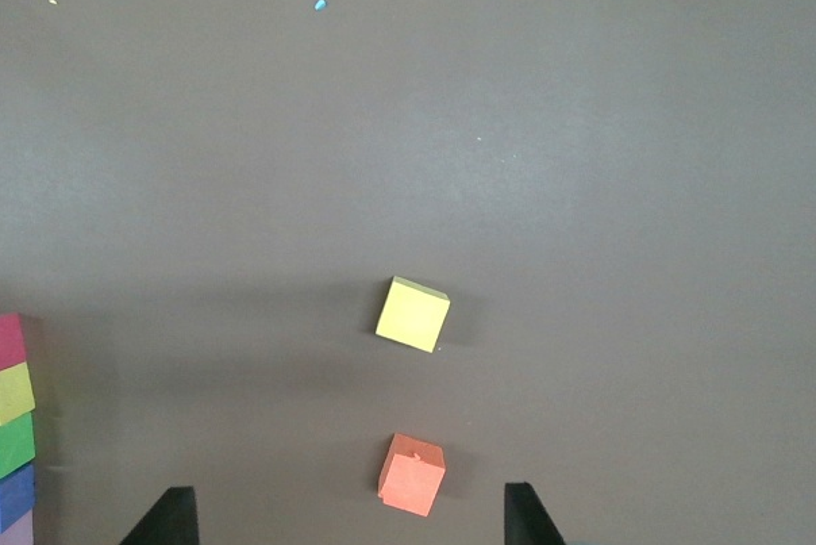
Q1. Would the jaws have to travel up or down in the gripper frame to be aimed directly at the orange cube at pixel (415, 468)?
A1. Down

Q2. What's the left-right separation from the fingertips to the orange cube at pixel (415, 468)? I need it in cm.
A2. Right by 4.6 centimetres

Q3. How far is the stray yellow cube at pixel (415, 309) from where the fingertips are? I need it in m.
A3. 0.384 metres

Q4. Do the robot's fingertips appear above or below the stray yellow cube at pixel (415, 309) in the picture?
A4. Below

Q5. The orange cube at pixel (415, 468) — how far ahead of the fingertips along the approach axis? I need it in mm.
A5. 389 millimetres

